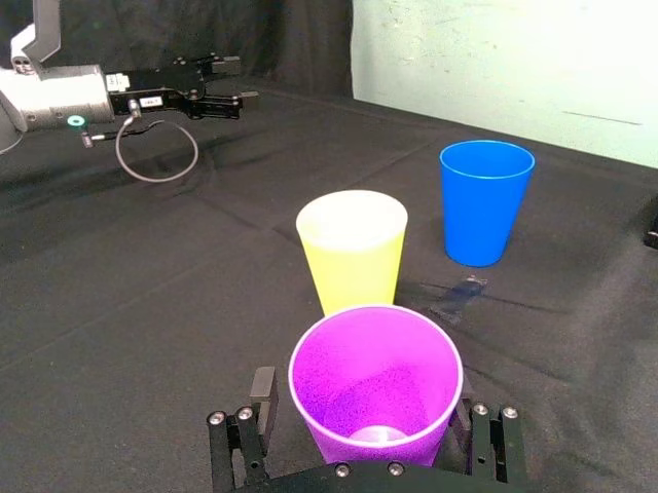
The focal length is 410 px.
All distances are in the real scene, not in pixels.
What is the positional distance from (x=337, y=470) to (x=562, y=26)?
2.528 ft

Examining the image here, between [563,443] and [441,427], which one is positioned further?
[563,443]

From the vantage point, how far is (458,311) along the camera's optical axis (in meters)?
0.279

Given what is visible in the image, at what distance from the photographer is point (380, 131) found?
0.563 metres

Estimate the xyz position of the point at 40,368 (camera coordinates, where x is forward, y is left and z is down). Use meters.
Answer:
(0.268, 0.195, 0.077)

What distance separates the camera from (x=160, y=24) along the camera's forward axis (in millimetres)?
761

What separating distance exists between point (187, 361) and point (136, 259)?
0.470 feet

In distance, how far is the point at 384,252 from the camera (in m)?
0.215

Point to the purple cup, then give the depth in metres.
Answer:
(374, 374), 0.196 metres

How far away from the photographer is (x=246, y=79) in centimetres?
87.5

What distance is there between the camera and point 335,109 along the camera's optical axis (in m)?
0.661

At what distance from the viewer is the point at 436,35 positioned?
818mm

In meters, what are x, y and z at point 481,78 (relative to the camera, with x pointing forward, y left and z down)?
(0.785, -0.290, -0.341)

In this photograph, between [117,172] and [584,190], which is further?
[117,172]

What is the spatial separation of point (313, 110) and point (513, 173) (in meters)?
0.439

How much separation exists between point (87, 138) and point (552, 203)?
48.6 cm

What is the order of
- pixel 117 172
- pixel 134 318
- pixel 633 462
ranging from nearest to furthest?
pixel 633 462
pixel 134 318
pixel 117 172

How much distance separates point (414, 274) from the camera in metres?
0.314
